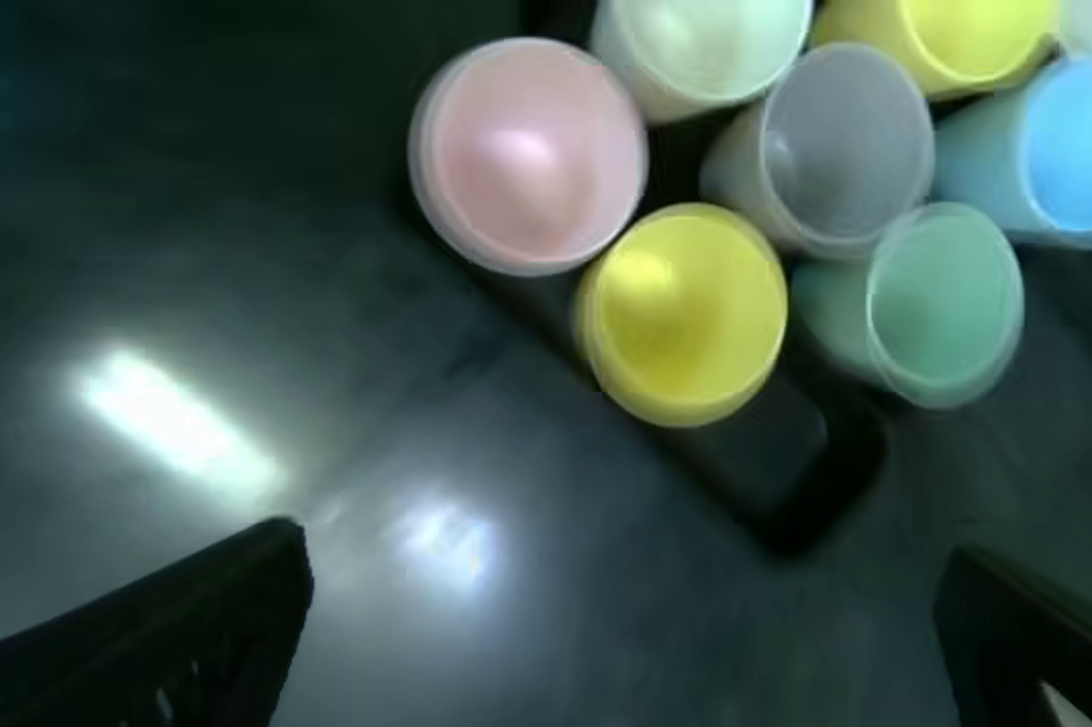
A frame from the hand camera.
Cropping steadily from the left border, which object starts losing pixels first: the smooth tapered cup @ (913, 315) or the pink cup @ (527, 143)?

the pink cup

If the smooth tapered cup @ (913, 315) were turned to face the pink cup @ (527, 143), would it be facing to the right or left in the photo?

left

